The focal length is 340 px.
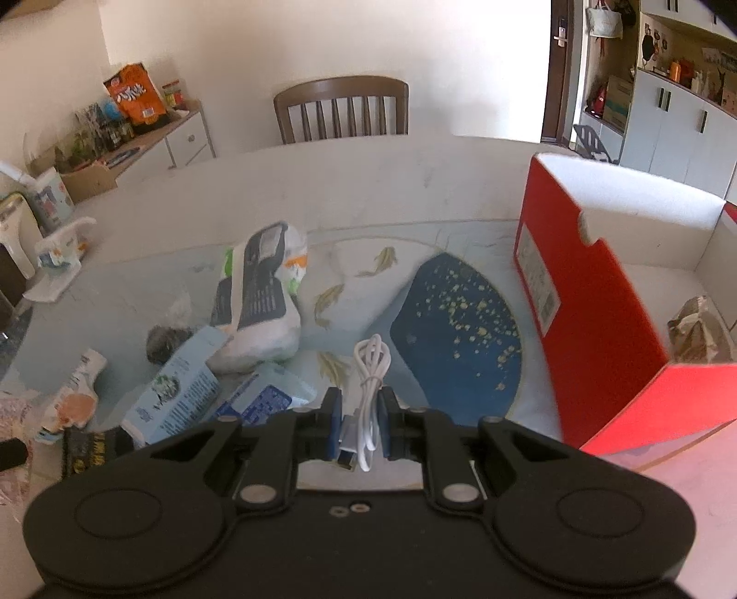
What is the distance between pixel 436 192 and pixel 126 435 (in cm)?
41.3

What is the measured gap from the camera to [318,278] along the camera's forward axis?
12.26 inches

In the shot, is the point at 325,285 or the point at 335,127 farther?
the point at 335,127

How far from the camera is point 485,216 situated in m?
0.363

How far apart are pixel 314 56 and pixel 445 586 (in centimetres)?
126.9

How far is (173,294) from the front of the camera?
317 mm

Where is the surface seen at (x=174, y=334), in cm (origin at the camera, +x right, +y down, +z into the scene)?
(-14.6, 1.5, 24.3)

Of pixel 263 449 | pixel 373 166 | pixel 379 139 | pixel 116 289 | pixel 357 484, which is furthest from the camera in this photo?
pixel 379 139

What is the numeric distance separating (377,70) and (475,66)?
34.9cm

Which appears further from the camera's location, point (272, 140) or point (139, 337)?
point (272, 140)

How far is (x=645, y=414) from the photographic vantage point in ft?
0.417

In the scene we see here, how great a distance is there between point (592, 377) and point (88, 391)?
14.66 inches

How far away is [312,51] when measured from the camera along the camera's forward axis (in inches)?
35.24

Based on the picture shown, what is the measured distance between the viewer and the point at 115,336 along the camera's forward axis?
0.285 meters

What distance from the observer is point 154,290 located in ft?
1.069

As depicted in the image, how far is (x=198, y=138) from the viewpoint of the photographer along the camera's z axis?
1.001 meters

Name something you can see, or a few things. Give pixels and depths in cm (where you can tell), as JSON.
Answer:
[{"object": "red box", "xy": [593, 322], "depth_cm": 16.2}, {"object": "table", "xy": [414, 184], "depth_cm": 42.0}, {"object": "crumpled brown bag", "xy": [698, 330]}, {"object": "coiled white usb cable", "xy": [370, 368]}]

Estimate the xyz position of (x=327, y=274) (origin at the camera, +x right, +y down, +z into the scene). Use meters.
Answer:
(-0.030, -0.037, 0.313)
